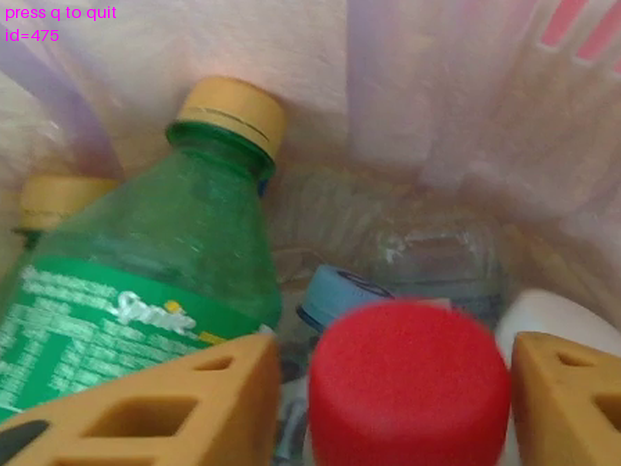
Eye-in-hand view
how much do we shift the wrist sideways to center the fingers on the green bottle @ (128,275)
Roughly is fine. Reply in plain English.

Relative to the jaws, the side-to-side position of the green bottle @ (128,275) is 55 millimeters left.

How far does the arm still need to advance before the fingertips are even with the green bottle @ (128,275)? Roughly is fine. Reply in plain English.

The axial distance from the jaws to the green bottle @ (128,275) is 22 millimeters.

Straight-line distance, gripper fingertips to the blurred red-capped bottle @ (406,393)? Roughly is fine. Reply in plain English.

The distance from the fingertips to the blurred red-capped bottle @ (406,393) is 19 millimeters.

